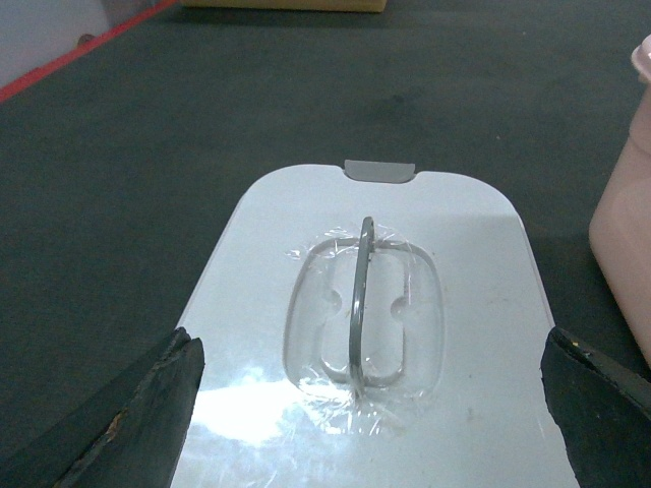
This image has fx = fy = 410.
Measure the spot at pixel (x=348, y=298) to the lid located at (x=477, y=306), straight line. 3.1 in
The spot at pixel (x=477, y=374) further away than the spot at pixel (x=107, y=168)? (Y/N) N
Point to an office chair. not visible
